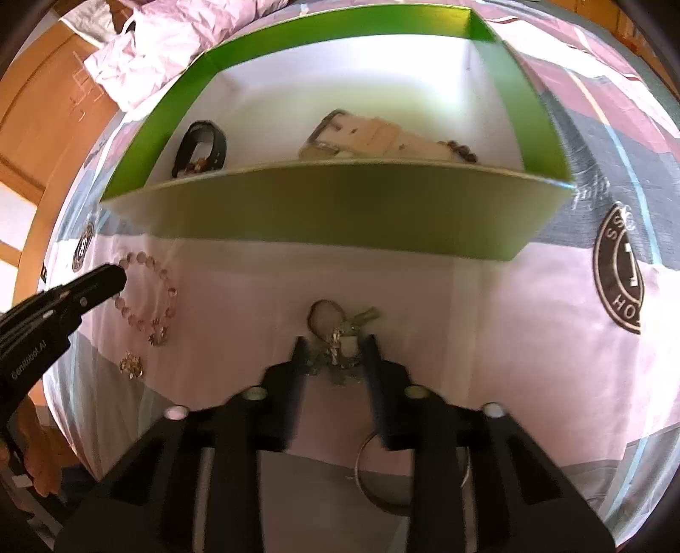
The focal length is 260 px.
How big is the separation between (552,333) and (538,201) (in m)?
0.08

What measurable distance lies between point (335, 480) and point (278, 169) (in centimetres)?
14.8

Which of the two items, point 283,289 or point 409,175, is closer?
point 409,175

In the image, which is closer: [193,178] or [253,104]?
[193,178]

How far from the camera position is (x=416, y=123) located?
15.9 centimetres

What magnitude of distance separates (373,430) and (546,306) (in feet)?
0.37

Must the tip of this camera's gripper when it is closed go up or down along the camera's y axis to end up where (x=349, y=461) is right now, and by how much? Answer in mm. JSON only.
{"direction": "down", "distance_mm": 58}

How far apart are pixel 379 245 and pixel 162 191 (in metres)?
0.12

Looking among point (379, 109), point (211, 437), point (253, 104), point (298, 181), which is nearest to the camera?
point (211, 437)

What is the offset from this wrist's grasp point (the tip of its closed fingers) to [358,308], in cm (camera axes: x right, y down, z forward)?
(1.0, -2.1, 0.4)

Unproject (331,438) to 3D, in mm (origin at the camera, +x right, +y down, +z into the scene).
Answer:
(-2, 83, 117)

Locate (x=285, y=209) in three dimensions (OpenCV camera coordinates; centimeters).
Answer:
(-2.2, -3.0, 11.2)

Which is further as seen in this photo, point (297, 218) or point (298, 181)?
point (297, 218)

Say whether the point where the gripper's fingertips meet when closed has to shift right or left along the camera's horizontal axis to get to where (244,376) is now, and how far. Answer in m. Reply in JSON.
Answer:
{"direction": "left", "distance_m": 0.054}

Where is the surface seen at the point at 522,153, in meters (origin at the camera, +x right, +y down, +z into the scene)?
(0.091, -0.060, 0.092)

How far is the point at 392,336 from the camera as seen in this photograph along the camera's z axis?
12.5 cm

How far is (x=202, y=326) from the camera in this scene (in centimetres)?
15.5

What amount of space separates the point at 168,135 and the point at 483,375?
11.68 inches

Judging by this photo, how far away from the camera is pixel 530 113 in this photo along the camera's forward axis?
2.92 inches

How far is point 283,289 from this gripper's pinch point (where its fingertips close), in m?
0.05

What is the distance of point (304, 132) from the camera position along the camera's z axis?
0.18 meters

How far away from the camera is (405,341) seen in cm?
12.3

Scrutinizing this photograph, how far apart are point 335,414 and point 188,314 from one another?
0.12m

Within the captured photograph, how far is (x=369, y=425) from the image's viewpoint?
0.376ft

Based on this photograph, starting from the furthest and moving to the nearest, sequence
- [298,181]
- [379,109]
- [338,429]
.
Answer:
[379,109]
[338,429]
[298,181]

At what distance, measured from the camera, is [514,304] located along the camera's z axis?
11.2 centimetres

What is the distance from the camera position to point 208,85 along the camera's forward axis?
0.20m
